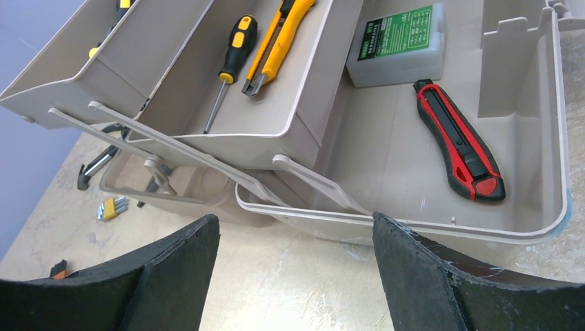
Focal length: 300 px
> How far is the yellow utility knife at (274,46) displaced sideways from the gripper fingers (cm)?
left by 1.9 centimetres
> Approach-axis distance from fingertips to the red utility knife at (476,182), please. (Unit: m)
0.082 metres
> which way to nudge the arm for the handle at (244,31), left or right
left
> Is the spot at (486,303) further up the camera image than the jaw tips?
no
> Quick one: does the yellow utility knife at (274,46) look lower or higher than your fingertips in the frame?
higher
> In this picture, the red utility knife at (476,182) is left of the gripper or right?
right
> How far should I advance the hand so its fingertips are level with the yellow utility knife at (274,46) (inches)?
7.4 inches
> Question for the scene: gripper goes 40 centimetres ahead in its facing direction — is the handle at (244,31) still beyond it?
no
